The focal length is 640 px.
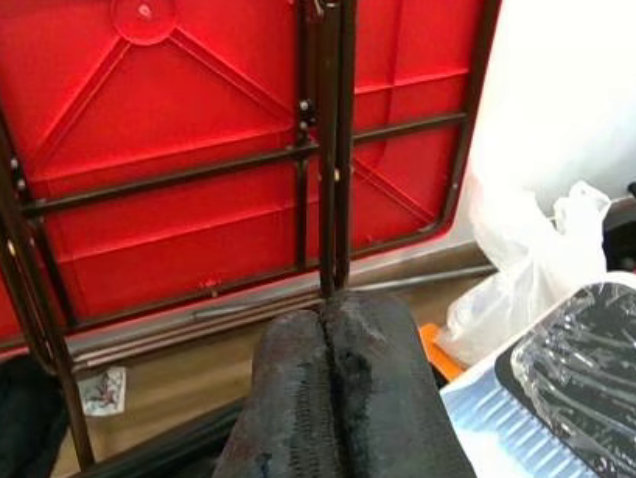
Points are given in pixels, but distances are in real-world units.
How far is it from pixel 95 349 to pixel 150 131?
13.34 inches

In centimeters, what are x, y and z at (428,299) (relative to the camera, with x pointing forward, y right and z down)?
(117.3, 20.3, 11.0)

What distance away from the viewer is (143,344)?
2.928ft

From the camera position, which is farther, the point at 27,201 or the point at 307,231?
the point at 307,231

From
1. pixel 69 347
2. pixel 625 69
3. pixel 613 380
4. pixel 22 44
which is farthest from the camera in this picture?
pixel 625 69

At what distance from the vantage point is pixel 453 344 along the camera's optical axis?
102.6cm

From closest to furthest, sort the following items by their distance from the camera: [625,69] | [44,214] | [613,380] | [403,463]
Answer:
[403,463] → [613,380] → [44,214] → [625,69]

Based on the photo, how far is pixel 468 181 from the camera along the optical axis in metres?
1.046

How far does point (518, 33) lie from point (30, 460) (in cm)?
95.7

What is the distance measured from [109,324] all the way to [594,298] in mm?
661

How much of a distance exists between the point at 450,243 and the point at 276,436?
1.140 metres

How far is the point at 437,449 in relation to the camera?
0.068 metres

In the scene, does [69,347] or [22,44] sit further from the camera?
[69,347]

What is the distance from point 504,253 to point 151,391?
61.9 cm

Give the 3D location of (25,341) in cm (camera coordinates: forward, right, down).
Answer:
(84.1, -39.5, 13.8)

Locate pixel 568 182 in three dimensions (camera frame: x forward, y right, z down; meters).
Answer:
(1.211, 0.474, -0.108)

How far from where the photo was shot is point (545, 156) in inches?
44.73

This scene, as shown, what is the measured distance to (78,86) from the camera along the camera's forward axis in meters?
0.656

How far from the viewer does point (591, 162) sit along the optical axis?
119.8 centimetres

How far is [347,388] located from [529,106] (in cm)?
105.3

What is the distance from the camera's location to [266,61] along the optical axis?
722 mm

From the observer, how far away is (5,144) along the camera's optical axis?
625 millimetres
